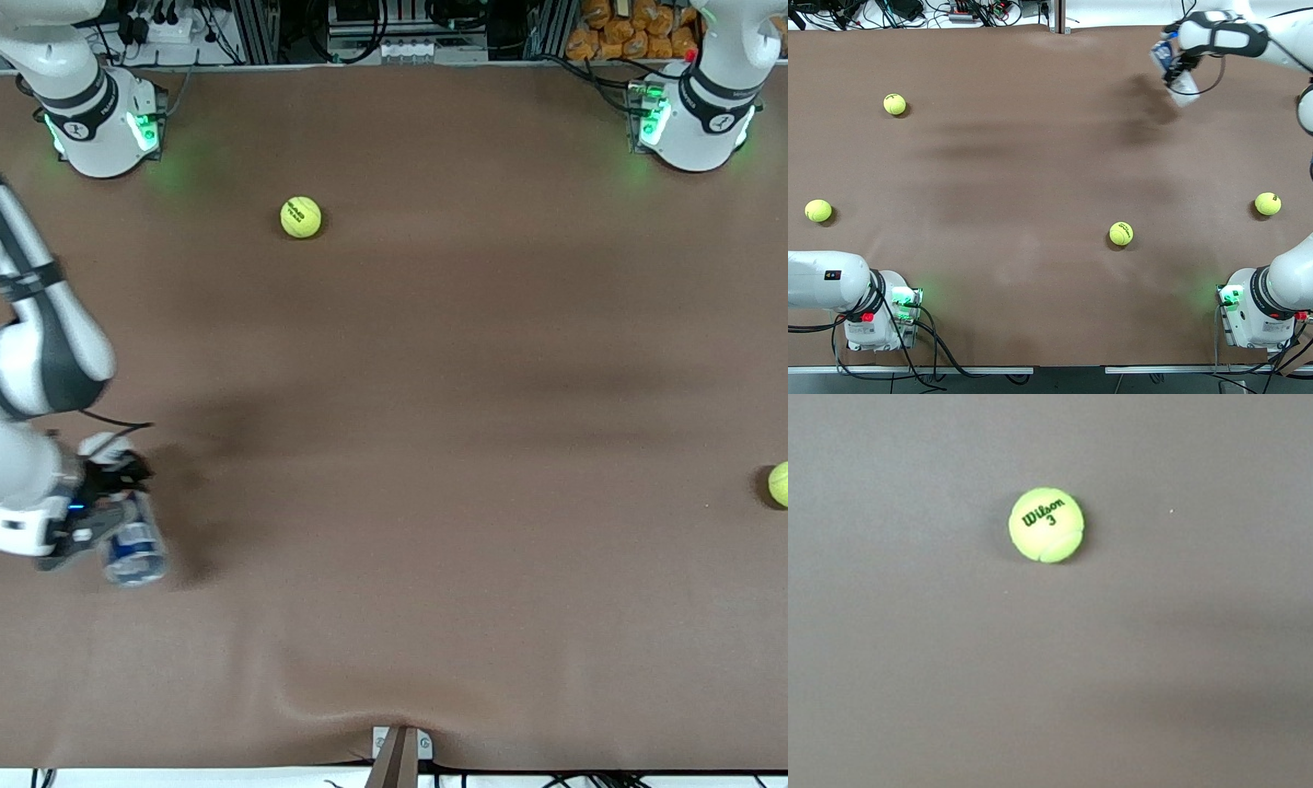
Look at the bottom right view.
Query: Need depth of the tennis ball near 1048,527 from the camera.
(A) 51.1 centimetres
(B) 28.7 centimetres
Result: A
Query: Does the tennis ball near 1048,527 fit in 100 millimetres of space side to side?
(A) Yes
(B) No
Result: A
